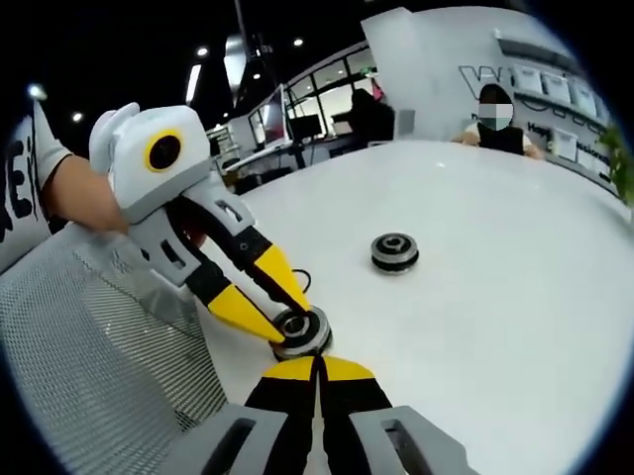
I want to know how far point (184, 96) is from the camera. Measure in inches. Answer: 80.1 inches or so.
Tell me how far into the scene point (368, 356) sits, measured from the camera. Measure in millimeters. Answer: 117 millimeters.
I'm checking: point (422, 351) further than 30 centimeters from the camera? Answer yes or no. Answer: no
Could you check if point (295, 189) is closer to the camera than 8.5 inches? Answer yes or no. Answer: no
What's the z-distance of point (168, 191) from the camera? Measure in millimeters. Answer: Maybe 103 millimeters.
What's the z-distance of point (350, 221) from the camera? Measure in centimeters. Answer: About 26.7 centimeters.
